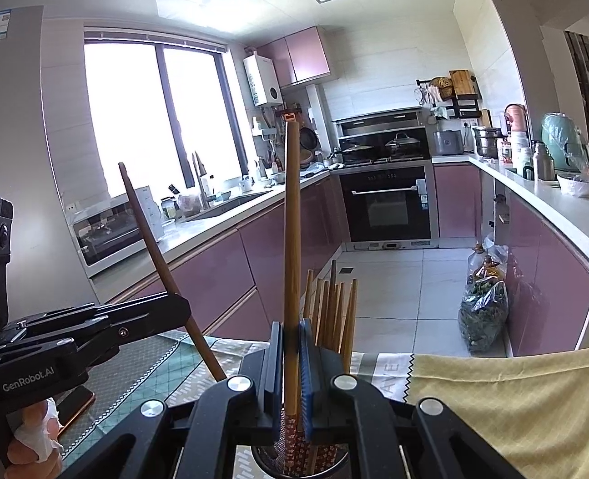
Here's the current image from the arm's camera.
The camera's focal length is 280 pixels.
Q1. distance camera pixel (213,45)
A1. 199.5 centimeters.

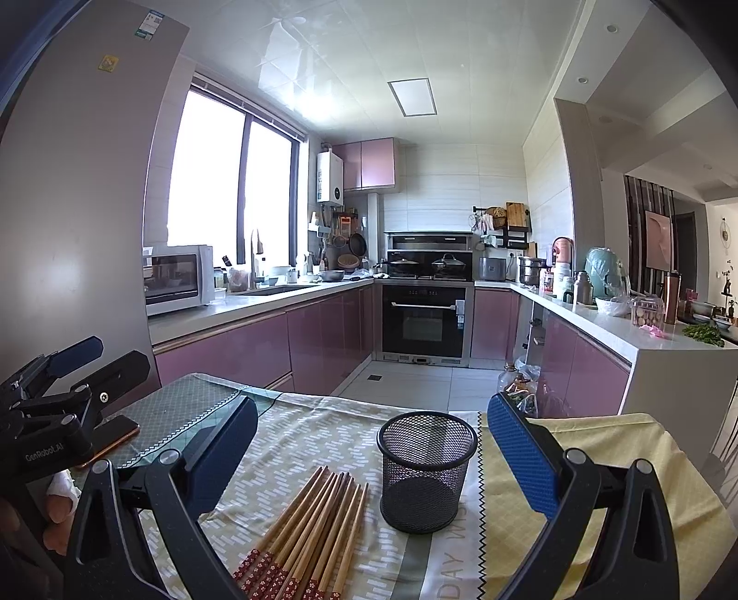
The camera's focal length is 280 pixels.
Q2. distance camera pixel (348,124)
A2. 222.7 centimeters.

